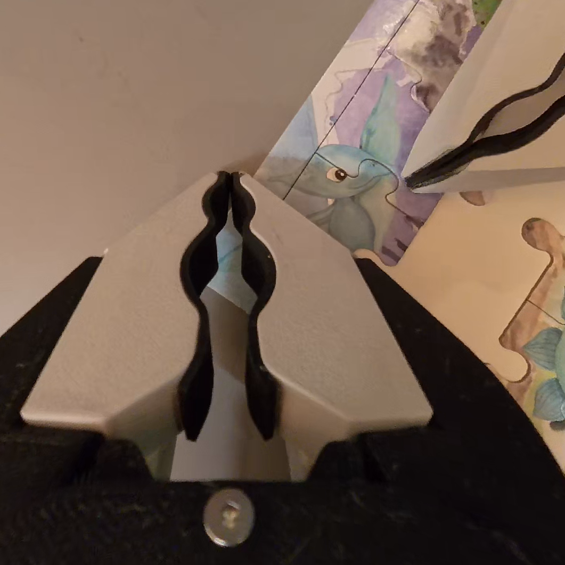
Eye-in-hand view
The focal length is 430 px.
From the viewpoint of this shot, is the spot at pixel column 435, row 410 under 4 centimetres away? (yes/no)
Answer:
No.
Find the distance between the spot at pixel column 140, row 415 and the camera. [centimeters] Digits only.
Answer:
6.7
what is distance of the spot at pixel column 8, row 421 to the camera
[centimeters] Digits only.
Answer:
6.3
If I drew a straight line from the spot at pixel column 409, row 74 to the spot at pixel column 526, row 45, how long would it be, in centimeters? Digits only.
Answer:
4.9
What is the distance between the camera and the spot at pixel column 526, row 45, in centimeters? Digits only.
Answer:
11.0
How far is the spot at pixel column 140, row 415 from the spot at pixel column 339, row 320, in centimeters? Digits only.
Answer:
3.9
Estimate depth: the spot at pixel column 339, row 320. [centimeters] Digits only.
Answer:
8.5
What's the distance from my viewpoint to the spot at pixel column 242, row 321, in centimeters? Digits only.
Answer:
15.6
